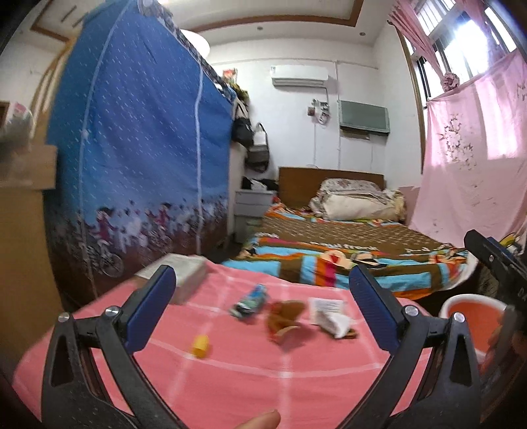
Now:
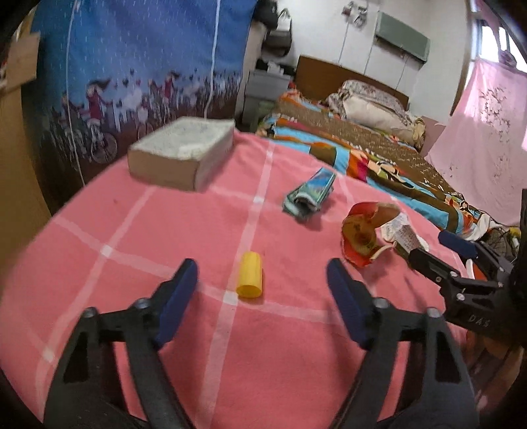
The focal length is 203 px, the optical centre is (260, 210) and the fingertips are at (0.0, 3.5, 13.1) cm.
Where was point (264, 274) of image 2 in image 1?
[211, 347]
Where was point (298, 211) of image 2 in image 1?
[239, 314]
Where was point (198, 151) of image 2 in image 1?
[178, 281]
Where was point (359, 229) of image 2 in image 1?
[275, 320]
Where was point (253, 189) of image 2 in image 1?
[213, 303]
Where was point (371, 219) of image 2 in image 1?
[280, 312]
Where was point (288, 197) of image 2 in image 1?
[233, 306]
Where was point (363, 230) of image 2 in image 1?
[279, 320]
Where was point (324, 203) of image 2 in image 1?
[261, 307]
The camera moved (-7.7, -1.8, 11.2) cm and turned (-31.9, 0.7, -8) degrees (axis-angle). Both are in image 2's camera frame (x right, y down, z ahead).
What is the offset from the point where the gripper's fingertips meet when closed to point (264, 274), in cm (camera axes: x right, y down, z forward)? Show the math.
Same point in image 1: (211, 347)
Lens distortion: too large to triangulate
Estimated depth ≈ 13.4 cm
Right of the camera ≈ 0.3 cm
Down from the camera ≈ 4.4 cm
Offset = (right, down, depth) − fingertips = (0.3, 4.4, 13.4) − (0.0, 3.5, 13.1) = (0.3, 0.9, 0.3) cm
Would closing now pinch that exact spot? yes
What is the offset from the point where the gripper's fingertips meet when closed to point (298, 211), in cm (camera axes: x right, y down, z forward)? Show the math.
Same point in image 1: (239, 314)
Lens distortion: too large to triangulate
Estimated depth ≈ 17.9 cm
Right of the camera = (x − centre x) × depth / focal length = (298 − 260) × 17.9 / 203 = 3.4 cm
Down from the camera = (y − centre y) × depth / focal length = (211 − 210) × 17.9 / 203 = 0.1 cm
Offset = (right, down, depth) − fingertips = (3.4, 0.1, 17.9) − (0.0, 3.5, 13.1) = (3.4, -3.4, 4.8) cm
Would closing now pinch that exact spot? no
